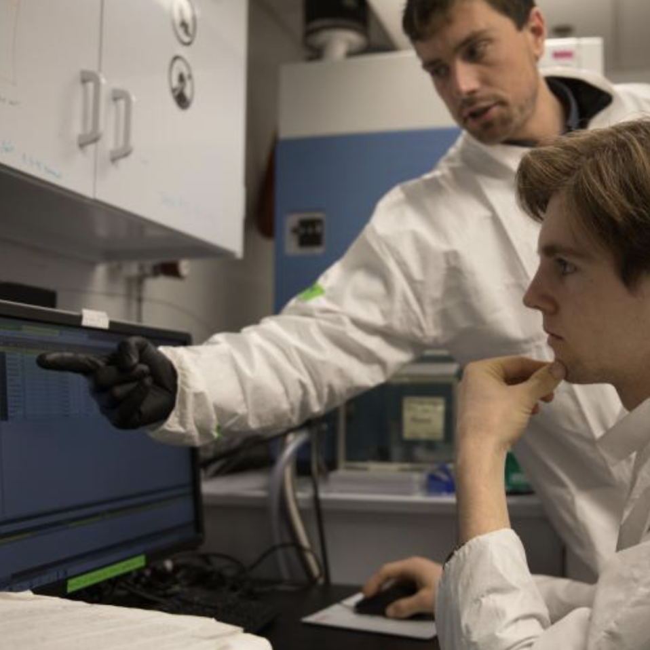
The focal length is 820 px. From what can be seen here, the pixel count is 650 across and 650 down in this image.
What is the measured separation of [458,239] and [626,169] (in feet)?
2.07

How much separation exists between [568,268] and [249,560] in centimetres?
111

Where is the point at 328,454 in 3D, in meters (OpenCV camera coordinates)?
(0.01, 0.34, 2.17)

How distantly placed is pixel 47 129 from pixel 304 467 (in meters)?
1.25

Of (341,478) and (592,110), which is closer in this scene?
(592,110)

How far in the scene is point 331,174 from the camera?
235 cm

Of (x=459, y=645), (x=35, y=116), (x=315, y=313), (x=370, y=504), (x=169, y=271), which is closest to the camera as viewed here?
(x=459, y=645)

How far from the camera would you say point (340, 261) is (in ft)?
5.00

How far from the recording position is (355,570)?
5.67ft

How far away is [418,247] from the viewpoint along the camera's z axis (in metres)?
1.48

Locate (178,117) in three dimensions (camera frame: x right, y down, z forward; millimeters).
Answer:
(-270, -383, 1518)

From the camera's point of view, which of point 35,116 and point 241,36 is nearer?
point 35,116

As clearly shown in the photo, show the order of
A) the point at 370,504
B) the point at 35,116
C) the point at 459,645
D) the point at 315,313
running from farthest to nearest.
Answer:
1. the point at 370,504
2. the point at 315,313
3. the point at 35,116
4. the point at 459,645

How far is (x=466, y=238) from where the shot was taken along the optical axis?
4.84ft

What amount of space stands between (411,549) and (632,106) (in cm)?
97

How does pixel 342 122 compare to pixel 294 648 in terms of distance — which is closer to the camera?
pixel 294 648

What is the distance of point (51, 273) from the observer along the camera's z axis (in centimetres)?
166

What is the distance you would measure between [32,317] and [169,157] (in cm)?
55

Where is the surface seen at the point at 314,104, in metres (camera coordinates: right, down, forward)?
(-0.03, -0.65, 2.41)

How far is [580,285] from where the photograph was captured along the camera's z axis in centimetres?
90

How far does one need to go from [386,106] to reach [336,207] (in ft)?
1.09

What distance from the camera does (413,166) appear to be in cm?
228

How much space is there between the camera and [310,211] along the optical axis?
235cm
